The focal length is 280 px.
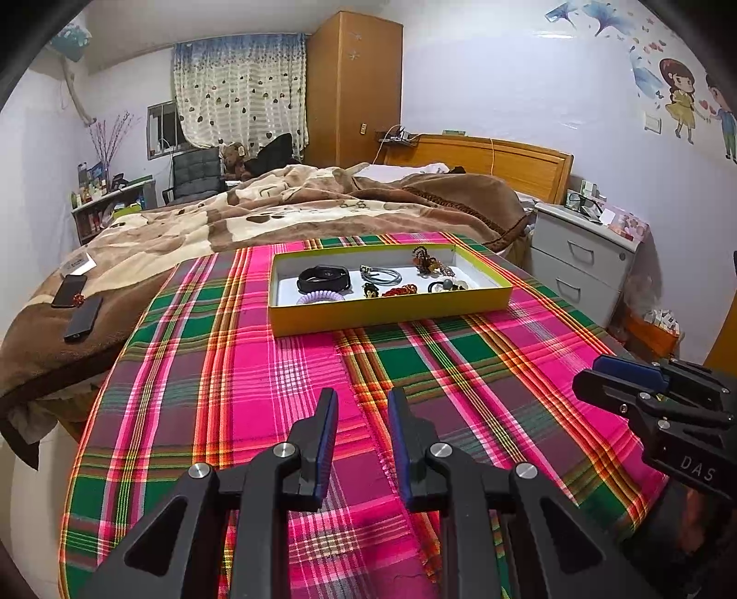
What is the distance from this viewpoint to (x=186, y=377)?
0.702 ft

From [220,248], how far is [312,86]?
2.264 meters

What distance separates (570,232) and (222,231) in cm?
113.3

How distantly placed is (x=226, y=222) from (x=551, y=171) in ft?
4.597

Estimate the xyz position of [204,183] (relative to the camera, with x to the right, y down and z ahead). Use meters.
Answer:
(-1.386, -1.197, 1.941)

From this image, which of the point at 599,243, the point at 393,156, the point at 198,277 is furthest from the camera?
the point at 393,156

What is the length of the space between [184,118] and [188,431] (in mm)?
2774

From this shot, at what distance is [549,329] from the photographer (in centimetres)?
29.7

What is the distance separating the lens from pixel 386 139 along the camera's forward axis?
1818mm

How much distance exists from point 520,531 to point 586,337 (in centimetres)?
34.0

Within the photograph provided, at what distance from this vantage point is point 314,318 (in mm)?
268

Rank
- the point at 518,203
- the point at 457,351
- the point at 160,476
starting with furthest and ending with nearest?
the point at 518,203
the point at 457,351
the point at 160,476

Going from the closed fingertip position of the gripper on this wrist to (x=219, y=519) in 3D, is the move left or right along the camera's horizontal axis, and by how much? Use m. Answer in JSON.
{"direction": "left", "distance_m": 0.041}

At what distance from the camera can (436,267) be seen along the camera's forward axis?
39.4 centimetres

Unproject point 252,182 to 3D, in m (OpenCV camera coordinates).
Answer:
(-0.622, -0.767, 1.330)

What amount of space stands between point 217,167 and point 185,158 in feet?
1.119

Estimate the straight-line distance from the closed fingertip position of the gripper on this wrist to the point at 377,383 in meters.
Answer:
0.097

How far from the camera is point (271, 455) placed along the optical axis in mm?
76

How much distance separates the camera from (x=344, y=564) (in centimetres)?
10.8

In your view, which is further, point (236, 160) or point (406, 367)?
point (236, 160)

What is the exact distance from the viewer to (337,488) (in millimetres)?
149

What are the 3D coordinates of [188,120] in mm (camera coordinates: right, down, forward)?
(-1564, -1780, 1642)

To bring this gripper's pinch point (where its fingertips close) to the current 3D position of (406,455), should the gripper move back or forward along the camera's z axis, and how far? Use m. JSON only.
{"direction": "back", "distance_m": 0.052}

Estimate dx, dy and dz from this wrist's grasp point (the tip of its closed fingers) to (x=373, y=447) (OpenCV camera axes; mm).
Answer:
(5, 48, 45)

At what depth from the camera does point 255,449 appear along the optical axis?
166mm

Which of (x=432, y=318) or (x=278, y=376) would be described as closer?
(x=278, y=376)

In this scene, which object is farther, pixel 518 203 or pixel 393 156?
pixel 393 156
